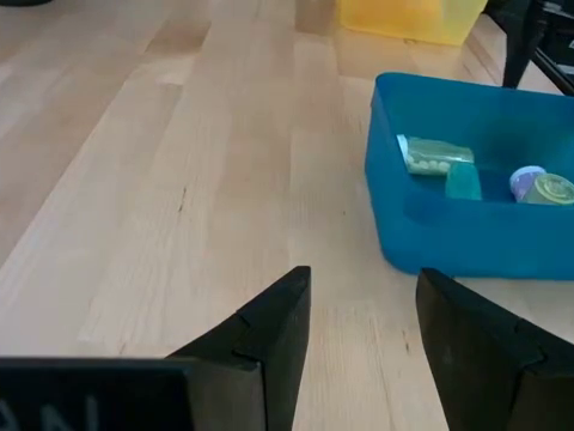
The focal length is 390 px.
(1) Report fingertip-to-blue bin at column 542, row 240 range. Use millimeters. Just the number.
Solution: 140
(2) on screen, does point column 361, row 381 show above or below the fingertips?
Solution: below
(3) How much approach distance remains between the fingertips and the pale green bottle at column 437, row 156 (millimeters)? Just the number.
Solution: 186
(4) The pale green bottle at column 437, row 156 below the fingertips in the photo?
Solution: no
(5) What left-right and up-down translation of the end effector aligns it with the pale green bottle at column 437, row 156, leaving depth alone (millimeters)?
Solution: 68 right, then 2 up
